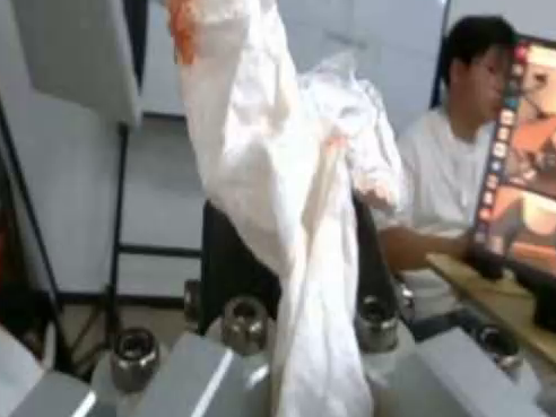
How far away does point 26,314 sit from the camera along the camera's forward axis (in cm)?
232.3

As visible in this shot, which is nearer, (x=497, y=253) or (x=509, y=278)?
(x=497, y=253)

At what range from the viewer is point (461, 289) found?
4.590ft

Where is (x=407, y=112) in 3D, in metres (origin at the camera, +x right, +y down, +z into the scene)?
(0.666, -0.379, 2.943)

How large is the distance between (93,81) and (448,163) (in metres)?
1.133

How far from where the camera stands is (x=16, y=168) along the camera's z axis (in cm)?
248.3

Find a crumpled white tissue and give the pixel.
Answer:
(270, 227)

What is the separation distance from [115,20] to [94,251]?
1661 millimetres

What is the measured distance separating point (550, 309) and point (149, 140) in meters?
1.951

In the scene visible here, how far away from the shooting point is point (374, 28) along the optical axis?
2.752 metres

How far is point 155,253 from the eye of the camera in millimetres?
2652

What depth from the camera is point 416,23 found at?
2.811 meters

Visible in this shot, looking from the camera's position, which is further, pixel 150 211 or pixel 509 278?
pixel 150 211

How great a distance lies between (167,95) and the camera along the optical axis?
2.509 meters

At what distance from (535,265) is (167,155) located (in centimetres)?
196.0

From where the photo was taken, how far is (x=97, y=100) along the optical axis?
156.7 cm

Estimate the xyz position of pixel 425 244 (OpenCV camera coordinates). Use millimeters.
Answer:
(432, 78, 1693)
